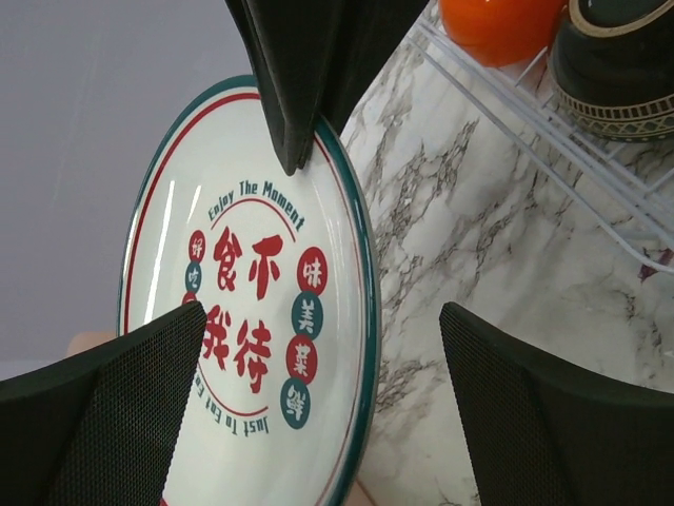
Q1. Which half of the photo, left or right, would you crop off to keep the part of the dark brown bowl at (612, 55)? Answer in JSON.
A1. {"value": "left"}

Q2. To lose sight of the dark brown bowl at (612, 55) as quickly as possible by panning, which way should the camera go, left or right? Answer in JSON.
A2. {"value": "left"}

